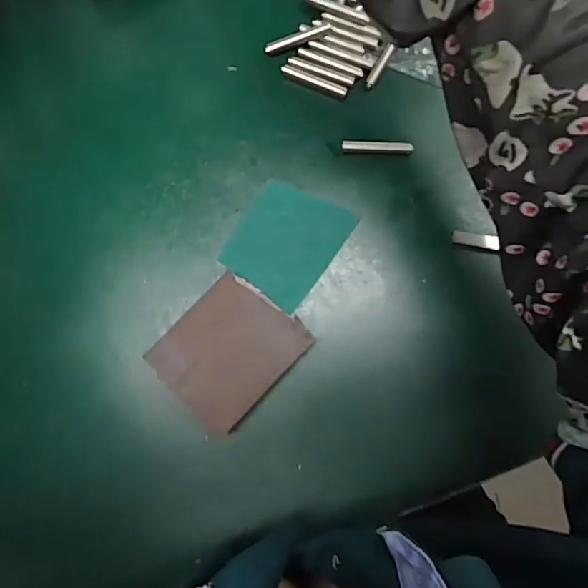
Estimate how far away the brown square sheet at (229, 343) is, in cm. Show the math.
Edges: (272, 303), (180, 402)
True size ≈ 8.5 cm
Size in the image = √((272 − 180)² + (402 − 303)²) = 135 px
Focal length ≈ 530 px
Distance from the camera = focal length × true size ÷ size in the image = 530 × 8.5 ÷ 135 = 33.4 cm
